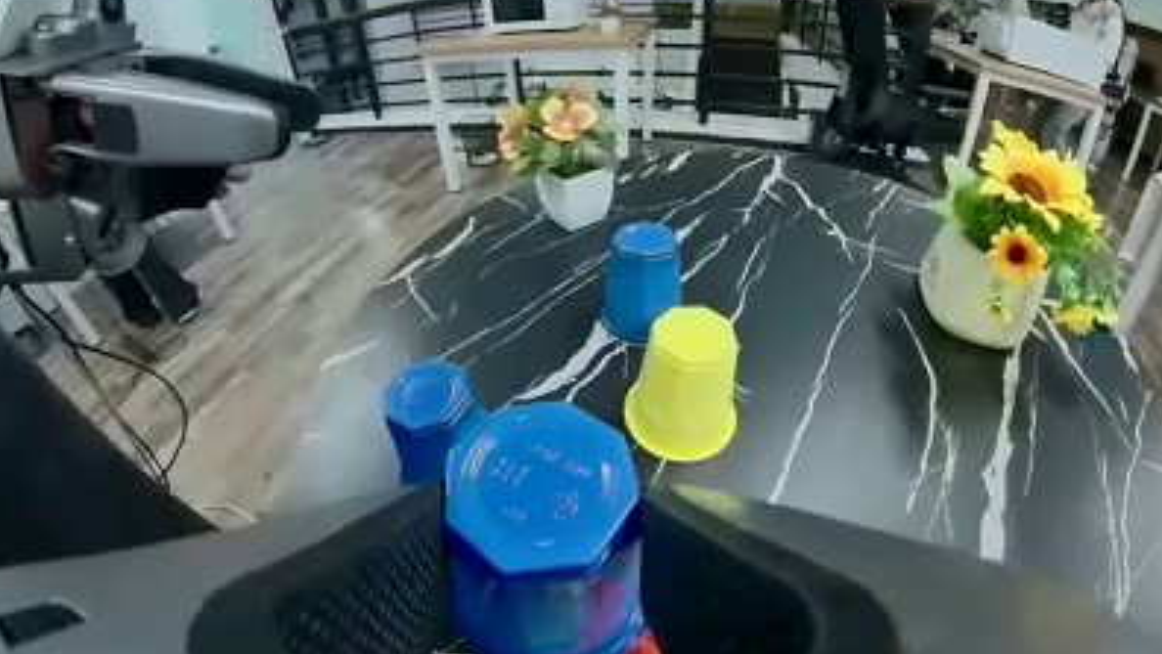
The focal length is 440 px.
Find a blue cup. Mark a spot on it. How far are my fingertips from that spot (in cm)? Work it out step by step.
Where the fingertips would meet: at (514, 480), depth ≈ 10.7 cm
Blue cup: at (644, 253), depth ≈ 31.4 cm
Ahead = object depth − fingertip depth = 31.4 − 10.7 = 20.7 cm
Right of the fingertips ≈ 8.1 cm
Down from the fingertips ≈ -6.6 cm
Straight-line distance = √(ahead² + right² + down²) = √(20.7² + 8.1² + (-6.6)²) = 23.2 cm
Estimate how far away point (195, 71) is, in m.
0.188
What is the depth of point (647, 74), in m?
2.559
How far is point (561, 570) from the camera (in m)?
0.097
